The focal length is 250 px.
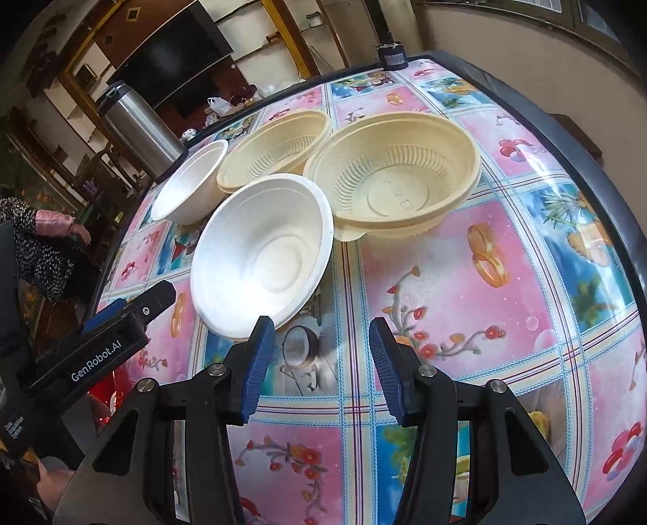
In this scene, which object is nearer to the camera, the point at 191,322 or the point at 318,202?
the point at 318,202

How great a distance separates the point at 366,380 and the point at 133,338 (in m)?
0.14

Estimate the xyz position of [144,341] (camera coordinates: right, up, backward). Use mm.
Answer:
(-88, -39, -98)

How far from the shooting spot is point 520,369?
0.10m

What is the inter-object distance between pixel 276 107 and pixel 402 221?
0.47 meters

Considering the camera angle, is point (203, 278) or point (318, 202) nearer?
point (318, 202)

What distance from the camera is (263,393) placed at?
6.52 inches

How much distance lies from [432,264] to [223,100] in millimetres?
2466

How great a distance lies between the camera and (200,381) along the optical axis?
0.07 meters

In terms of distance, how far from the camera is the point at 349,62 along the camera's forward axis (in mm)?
1614

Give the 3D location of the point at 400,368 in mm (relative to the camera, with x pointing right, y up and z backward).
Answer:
(28, -37, -79)

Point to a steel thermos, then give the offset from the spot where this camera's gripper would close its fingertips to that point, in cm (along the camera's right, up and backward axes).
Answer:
(138,129), offset (-43.7, 35.8, -28.2)

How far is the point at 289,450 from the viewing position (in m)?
0.14

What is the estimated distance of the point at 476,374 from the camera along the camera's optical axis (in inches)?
4.66

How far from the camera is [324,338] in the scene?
171 mm

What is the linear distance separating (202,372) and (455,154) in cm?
22.8

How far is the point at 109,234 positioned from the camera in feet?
4.72
